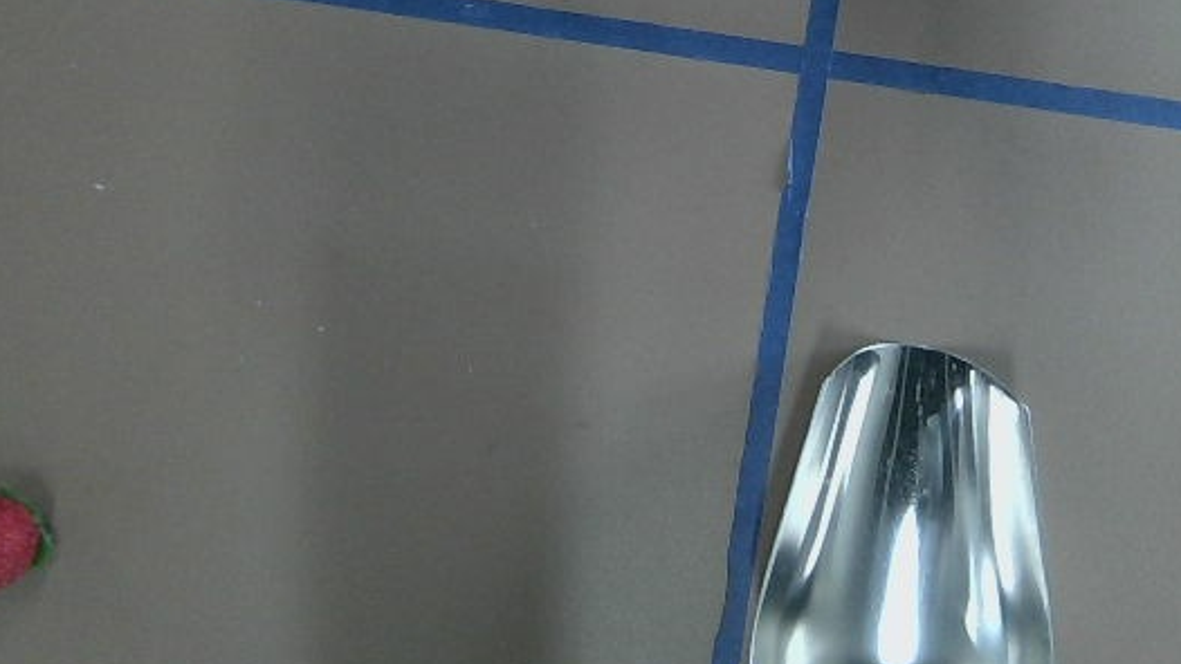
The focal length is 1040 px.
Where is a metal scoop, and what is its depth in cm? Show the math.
Location: (903, 615)
Opposite edges: (771, 555), (1040, 555)
Span in the image = 1040 - 771 = 269 px
Actual span ≈ 9.3 cm
Depth = focal length × actual span / span in the image = 1040 × 9.3 / 269 = 36.0 cm
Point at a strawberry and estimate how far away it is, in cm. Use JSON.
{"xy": [21, 541], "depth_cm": 34.8}
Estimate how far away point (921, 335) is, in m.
0.37
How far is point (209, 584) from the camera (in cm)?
36.7
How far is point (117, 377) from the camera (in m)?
0.36
